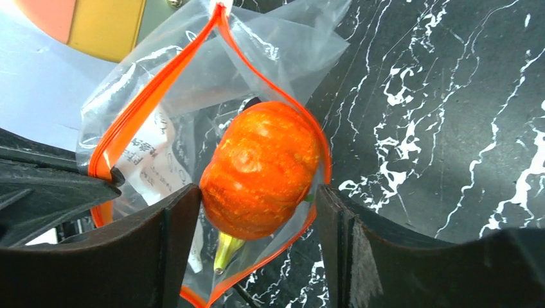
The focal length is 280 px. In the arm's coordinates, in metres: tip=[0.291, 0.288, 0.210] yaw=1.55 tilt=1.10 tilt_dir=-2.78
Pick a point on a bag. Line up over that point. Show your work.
Bag: at (141, 115)
Spot straight below the gripper: (257, 188)
Offset right in the picture ~ -0.022 m
Offset up in the picture ~ 0.033 m
Picture right, in the arm's axes = (cos(yaw), sin(yaw)) = (cos(1.55), sin(1.55)) = (0.021, 1.000)
Picture up, in the arm's axes = (-sin(yaw), cos(yaw)) = (-1.000, 0.021)
Move = offset right * picture right + offset up * picture up = -0.022 * (0.021, 1.000) + 0.033 * (-1.000, 0.021) = (-0.033, -0.021) m
New position = tip + move = (0.291, 0.288) + (-0.033, -0.021) = (0.258, 0.267) m
Length of the move = sqrt((-0.033)**2 + (-0.021)**2) = 0.039 m
Lined up already (within 0.02 m)? 0.039 >= 0.02, so no
